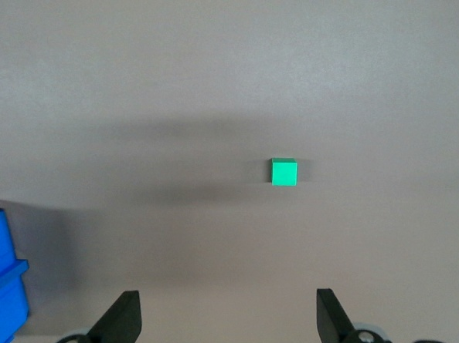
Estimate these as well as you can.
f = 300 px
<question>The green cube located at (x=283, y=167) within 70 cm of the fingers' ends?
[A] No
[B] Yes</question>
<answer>B</answer>
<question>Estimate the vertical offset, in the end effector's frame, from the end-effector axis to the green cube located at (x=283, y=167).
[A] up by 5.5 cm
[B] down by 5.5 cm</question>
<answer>A</answer>
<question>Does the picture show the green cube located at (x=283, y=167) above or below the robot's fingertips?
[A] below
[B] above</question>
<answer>B</answer>
